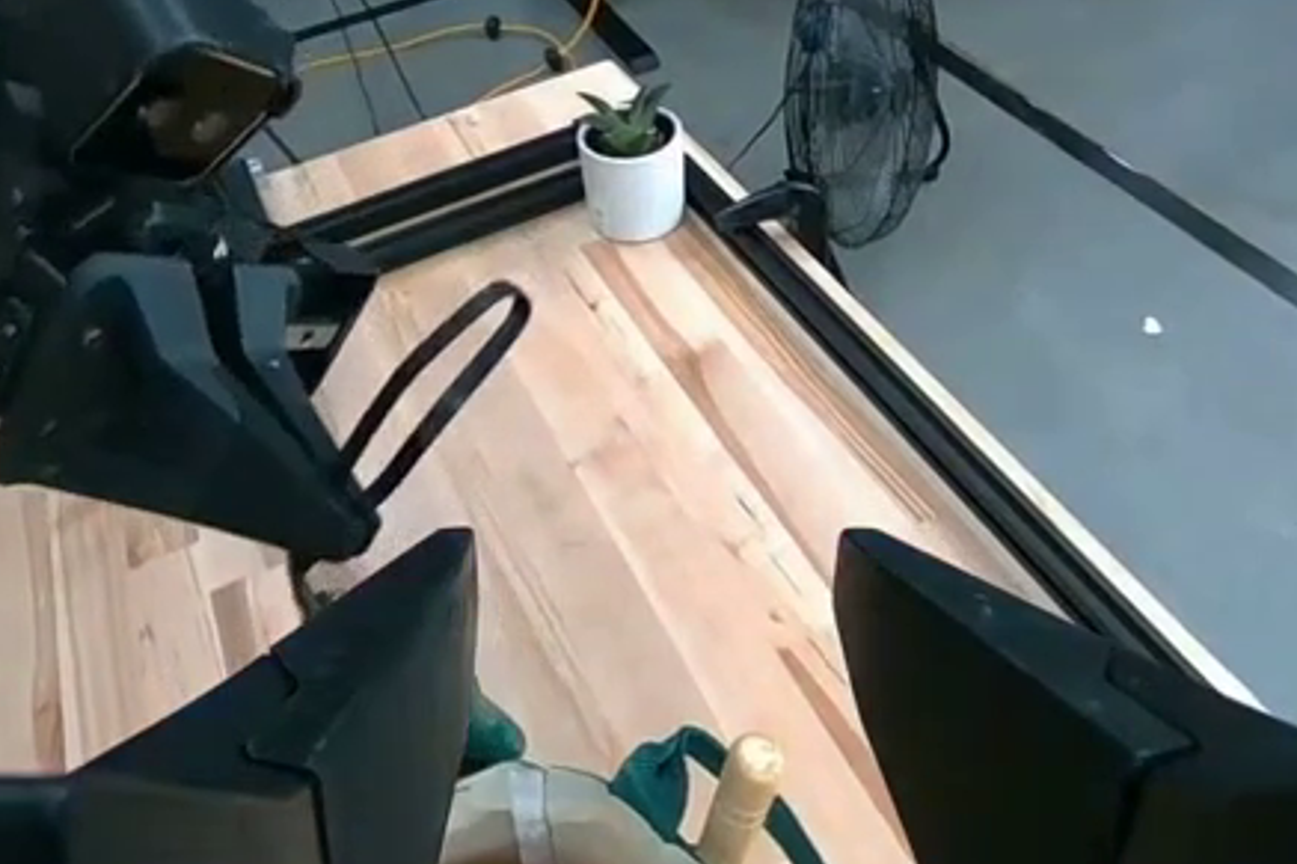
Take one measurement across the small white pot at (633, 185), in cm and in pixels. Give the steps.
Physical span ~ 7.1 cm
Opposite edges: (587, 185), (683, 171)
Span in the image = sqrt((683 - 587)**2 + (185 - 171)**2) = 97 px
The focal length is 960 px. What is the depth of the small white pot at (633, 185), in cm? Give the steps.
Distance from the camera = focal length * physical span / span in the image = 960 * 7.1 / 97 = 70.3 cm
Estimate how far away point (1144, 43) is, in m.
2.336
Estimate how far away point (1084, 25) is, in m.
2.420
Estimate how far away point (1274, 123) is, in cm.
206.9
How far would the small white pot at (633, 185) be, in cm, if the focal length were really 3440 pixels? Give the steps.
Distance from the camera = focal length * physical span / span in the image = 3440 * 7.1 / 97 = 251.8 cm
